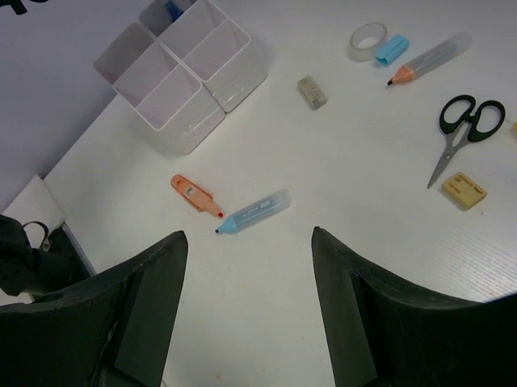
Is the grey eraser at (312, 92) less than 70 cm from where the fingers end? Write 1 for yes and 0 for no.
1

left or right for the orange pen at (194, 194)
left

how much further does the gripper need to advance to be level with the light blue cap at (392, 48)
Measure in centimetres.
32.1 cm

